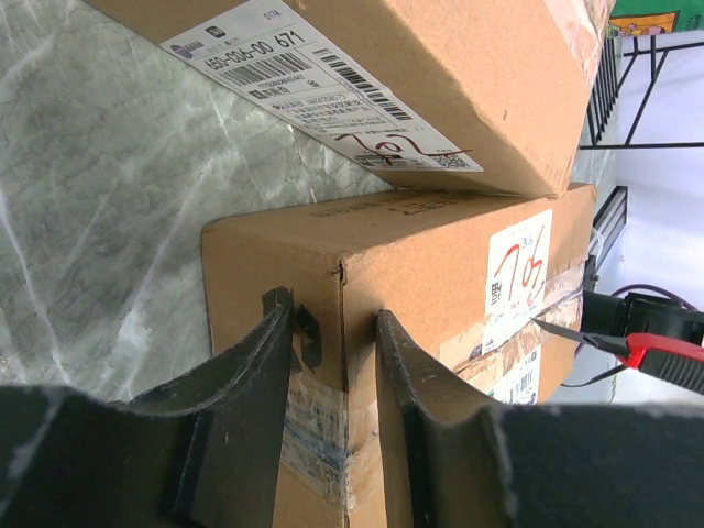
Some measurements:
Left/right direction to push the red-and-black cutter at pixel (x=671, y=360) to the box at pixel (x=411, y=253): left.
Vertical direction in the photo, the box at pixel (x=411, y=253) to the red-and-black cutter at pixel (x=671, y=360): down.
